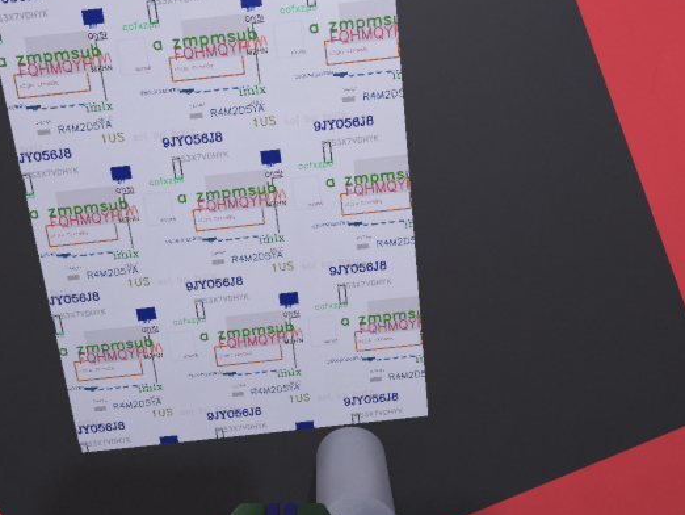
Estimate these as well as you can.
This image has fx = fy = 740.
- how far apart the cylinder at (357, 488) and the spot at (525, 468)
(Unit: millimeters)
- Around 128 millimeters.
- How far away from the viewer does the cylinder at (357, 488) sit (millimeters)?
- I'd estimate 389 millimeters.
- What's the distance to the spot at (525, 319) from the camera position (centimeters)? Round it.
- That's 43 centimeters.
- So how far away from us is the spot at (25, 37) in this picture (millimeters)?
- 379 millimeters.
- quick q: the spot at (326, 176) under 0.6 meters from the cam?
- yes
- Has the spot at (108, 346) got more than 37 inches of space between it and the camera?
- no
